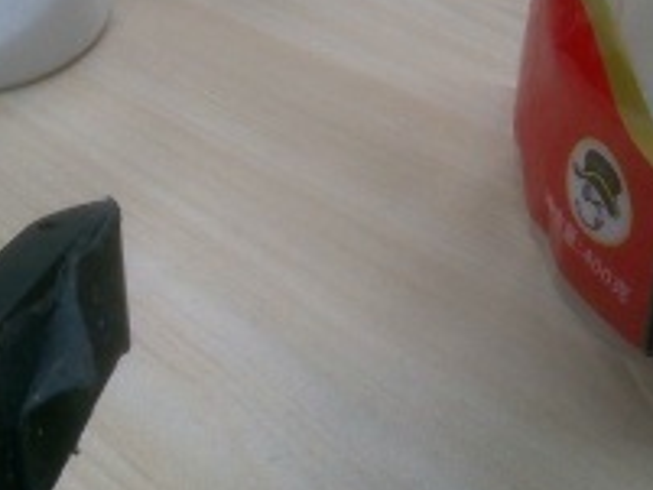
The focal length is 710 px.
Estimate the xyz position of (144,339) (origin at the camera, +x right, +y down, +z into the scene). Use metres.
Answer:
(-0.044, 0.023, 0.174)

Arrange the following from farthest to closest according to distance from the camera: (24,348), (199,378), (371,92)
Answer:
1. (371,92)
2. (199,378)
3. (24,348)

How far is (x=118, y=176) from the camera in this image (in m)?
0.210

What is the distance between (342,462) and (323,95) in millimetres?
122

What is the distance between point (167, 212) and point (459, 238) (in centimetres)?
8.1

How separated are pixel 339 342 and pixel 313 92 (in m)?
0.095

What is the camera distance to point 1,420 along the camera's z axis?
0.068 m

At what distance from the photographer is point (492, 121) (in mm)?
218

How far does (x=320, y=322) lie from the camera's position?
0.174 m

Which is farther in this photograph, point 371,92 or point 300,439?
point 371,92

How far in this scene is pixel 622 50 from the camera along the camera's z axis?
132 mm

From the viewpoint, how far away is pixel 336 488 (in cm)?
14.8

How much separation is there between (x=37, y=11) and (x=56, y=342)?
7.10 inches

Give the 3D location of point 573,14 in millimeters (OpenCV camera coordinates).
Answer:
(53, -50, 148)

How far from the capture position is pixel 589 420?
6.10 inches

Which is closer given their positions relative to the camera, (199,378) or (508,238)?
(199,378)

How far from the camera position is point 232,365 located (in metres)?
0.168

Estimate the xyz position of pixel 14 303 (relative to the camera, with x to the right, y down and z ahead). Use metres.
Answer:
(-0.032, 0.006, 0.072)

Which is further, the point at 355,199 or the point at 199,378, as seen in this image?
the point at 355,199

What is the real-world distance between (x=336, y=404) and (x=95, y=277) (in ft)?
0.271

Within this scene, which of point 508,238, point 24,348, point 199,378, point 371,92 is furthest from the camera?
point 371,92

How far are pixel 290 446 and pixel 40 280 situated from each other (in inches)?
3.53

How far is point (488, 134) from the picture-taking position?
21.4 cm
